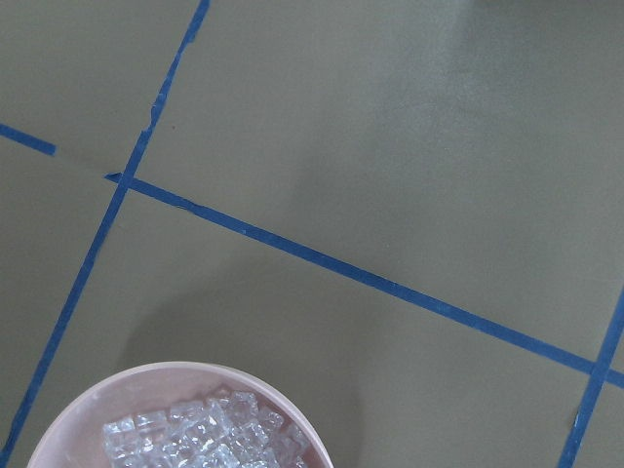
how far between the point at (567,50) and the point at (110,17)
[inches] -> 15.4 in
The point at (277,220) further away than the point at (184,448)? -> yes
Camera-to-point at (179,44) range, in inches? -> 15.5 in
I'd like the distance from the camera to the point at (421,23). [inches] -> 14.8 in
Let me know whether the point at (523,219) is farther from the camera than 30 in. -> no
